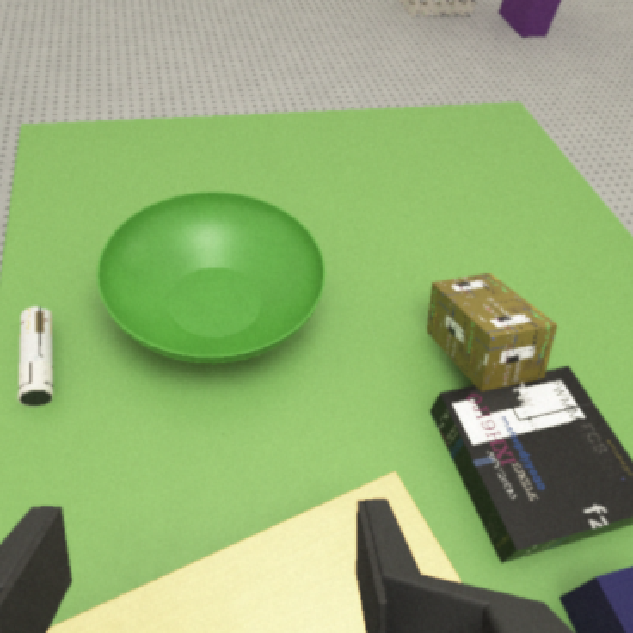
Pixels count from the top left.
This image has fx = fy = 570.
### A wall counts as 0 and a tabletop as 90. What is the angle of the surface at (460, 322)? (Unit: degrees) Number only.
1

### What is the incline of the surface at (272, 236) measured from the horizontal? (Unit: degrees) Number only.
44

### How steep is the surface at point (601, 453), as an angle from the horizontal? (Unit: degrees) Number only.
0

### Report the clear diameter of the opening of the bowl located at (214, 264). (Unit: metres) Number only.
0.161

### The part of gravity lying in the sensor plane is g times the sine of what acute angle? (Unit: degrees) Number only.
39

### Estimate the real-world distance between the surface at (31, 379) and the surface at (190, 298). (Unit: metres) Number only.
0.129

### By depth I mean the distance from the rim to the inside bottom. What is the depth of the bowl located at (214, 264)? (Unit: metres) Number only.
0.041

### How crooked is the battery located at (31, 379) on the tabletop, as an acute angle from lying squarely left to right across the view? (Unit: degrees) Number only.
73

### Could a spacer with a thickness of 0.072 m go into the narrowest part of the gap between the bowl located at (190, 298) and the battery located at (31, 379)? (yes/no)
No

